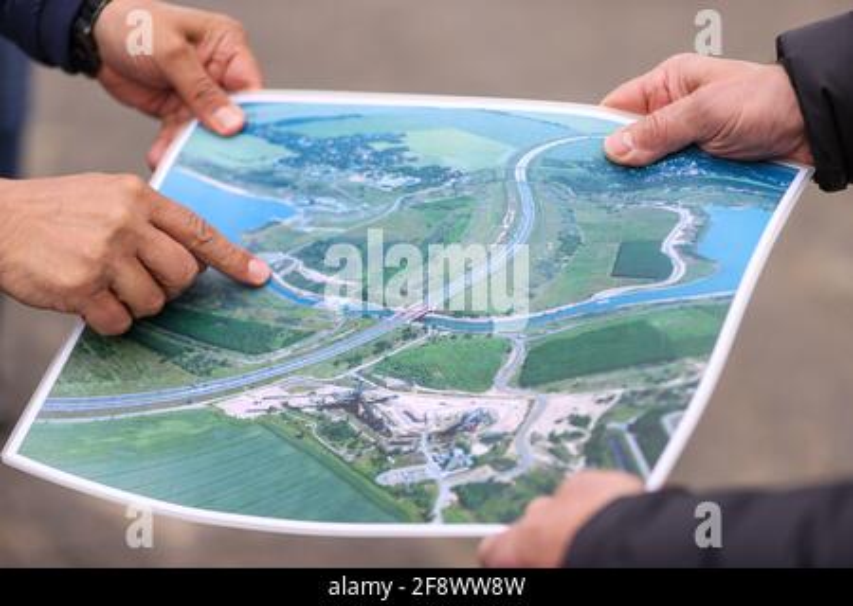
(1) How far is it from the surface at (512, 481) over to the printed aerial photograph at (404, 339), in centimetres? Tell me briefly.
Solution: About 12.4 centimeters, straight-line.
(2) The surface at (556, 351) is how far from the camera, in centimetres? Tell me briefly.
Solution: 91.0 centimeters, roughly.
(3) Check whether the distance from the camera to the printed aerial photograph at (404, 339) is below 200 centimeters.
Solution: yep
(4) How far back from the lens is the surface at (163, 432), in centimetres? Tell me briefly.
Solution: Around 90.6 centimeters.
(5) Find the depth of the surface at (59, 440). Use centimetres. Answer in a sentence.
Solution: It's roughly 91.2 centimeters from the lens.
